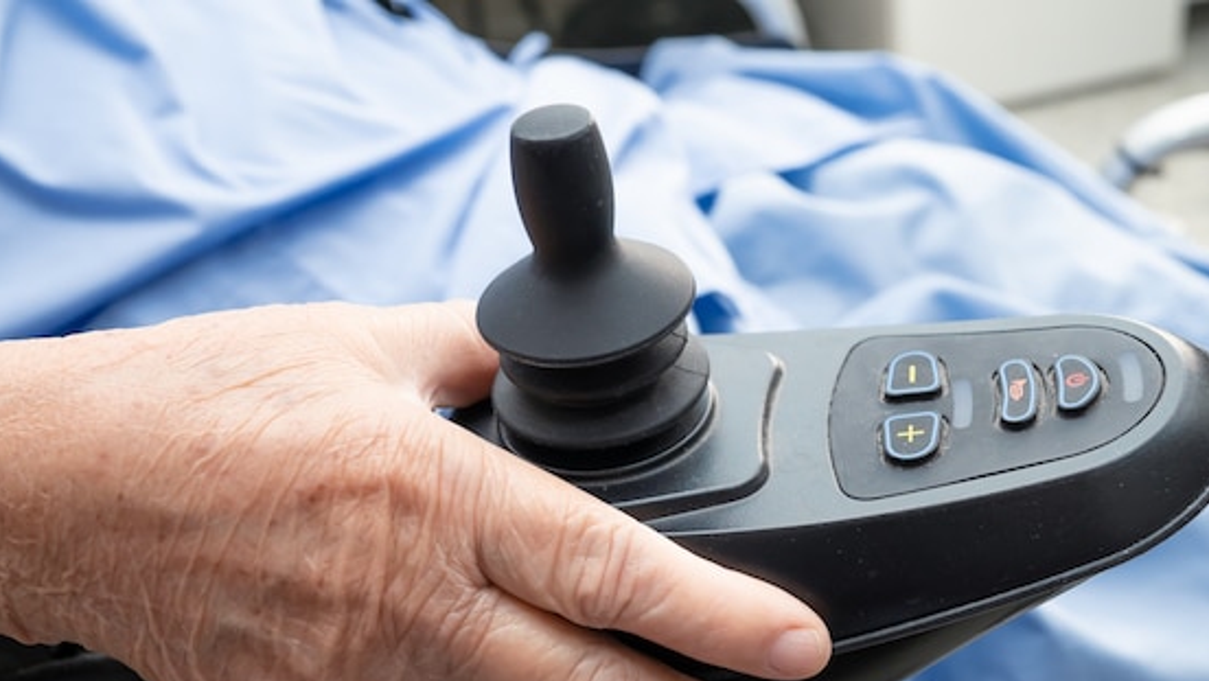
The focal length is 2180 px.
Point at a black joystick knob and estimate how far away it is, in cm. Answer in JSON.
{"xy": [588, 316], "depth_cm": 39.0}
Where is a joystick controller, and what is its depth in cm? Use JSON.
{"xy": [842, 434], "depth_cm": 40.5}
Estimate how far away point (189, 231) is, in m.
0.50
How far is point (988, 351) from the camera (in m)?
0.41
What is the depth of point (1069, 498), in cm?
38.4
